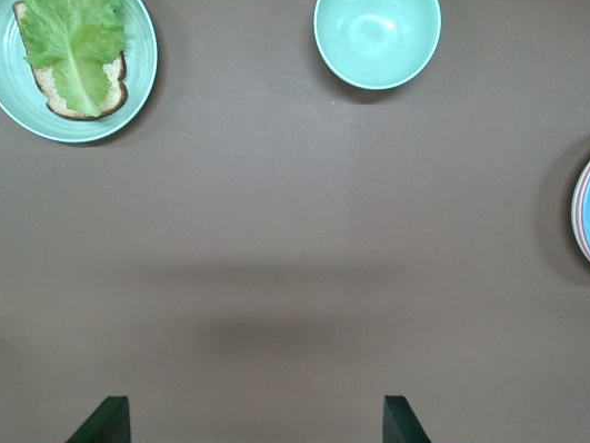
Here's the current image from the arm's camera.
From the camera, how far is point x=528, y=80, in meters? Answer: Estimated at 0.53 m.
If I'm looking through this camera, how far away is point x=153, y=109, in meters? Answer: Approximately 0.52 m.
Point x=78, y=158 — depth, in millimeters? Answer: The depth is 518 mm.
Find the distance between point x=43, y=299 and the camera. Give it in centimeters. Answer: I'd say 53 cm.
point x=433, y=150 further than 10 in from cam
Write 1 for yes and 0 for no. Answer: 1
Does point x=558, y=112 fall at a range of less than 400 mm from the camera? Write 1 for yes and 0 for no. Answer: 0
